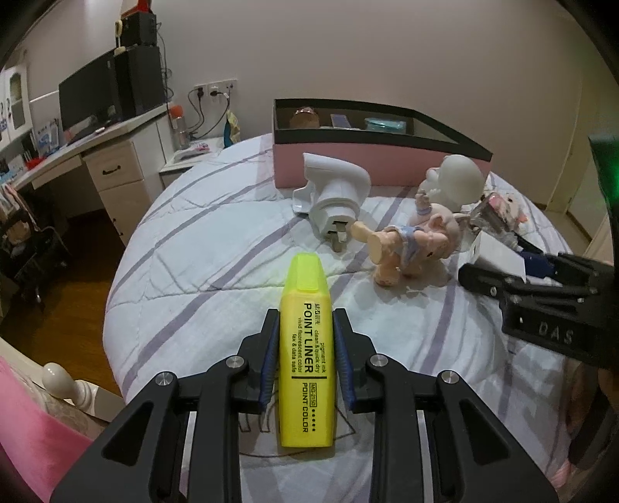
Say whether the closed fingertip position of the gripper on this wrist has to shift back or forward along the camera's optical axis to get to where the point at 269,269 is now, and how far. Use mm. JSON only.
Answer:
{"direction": "forward", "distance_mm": 19}

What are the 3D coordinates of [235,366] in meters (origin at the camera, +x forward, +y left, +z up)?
(0.075, 0.024, -0.039)

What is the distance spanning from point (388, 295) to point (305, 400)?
8.1 centimetres

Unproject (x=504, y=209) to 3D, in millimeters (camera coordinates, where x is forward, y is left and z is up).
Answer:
(165, -191, 44)

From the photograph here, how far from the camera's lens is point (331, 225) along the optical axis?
0.539 feet

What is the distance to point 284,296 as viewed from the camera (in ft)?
0.39

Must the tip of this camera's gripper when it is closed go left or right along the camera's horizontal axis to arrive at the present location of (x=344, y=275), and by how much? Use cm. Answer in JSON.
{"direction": "right", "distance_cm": 2.6}

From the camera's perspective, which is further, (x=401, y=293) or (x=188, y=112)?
(x=188, y=112)

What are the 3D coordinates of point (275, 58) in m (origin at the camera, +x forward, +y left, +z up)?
(0.941, 0.153, 1.041)

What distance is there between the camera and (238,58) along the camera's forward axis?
2.986 feet

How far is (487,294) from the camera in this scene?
0.384 ft

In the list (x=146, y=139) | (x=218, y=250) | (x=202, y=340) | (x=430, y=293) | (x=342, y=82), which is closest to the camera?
(x=202, y=340)

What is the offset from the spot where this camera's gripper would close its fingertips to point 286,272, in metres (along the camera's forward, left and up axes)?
(0.018, 0.011, 0.024)

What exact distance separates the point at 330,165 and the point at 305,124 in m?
0.20

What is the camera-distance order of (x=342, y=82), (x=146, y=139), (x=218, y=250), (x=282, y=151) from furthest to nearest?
1. (x=342, y=82)
2. (x=146, y=139)
3. (x=282, y=151)
4. (x=218, y=250)

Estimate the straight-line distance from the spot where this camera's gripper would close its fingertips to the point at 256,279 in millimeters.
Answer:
38

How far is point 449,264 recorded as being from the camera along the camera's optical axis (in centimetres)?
15.8

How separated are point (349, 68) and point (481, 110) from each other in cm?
106.5

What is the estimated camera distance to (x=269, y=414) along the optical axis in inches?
3.45

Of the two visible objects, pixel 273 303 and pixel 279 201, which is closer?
pixel 273 303

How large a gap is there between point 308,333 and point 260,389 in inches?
1.54

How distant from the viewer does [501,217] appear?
162 mm

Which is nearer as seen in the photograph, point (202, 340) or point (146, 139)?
point (202, 340)

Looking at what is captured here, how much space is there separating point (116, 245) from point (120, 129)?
87.7cm

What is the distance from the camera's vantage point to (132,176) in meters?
0.78

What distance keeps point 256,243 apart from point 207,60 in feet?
4.44

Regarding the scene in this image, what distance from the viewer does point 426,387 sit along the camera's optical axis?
0.07 m
